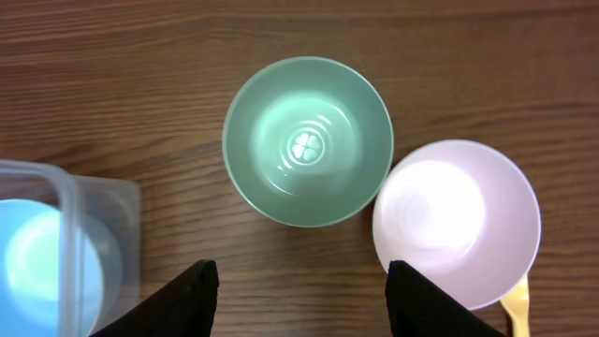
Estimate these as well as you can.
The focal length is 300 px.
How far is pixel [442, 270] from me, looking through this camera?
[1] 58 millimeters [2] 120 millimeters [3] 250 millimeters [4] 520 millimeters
3
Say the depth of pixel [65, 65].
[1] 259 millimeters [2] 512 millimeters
1
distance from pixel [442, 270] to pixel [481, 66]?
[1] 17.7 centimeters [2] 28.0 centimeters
1
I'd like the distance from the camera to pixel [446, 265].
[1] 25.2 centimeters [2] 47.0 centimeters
1
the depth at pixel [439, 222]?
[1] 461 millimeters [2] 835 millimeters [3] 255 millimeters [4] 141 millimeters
3
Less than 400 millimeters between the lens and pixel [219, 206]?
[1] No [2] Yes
2
